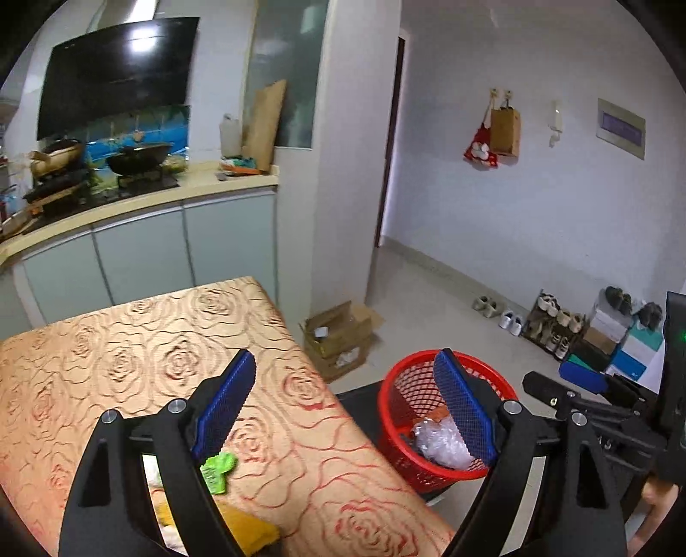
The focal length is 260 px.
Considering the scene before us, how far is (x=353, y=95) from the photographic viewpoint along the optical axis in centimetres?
70.3

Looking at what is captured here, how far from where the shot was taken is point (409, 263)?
2203 mm

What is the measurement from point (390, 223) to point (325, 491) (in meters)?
2.39

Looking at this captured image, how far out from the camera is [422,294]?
1795 millimetres

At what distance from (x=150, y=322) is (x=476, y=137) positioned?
1.99 m

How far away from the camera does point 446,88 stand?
149.8 centimetres

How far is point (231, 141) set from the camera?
1155mm

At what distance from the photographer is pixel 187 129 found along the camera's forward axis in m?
1.02

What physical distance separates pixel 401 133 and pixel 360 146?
148.2cm

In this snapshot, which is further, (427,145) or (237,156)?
(427,145)

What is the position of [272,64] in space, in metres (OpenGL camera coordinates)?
(-0.312, 0.973, -0.835)

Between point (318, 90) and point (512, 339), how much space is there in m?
1.68

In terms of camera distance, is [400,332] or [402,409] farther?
[400,332]

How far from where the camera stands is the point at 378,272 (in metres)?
2.02

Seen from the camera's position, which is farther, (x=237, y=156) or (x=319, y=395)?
(x=237, y=156)

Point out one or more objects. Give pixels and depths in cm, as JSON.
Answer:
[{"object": "shoe rack", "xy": [553, 326], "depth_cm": 124.3}, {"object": "cardboard box", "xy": [339, 339], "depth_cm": 101.8}, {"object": "gold rose tablecloth", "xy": [129, 334], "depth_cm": 30.6}, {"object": "basket", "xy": [388, 399], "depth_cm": 29.5}, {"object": "green wrapper", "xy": [219, 467], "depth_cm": 17.5}]

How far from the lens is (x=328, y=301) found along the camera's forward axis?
1102 mm

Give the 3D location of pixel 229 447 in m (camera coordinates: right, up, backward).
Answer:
(-0.112, -0.161, -0.208)
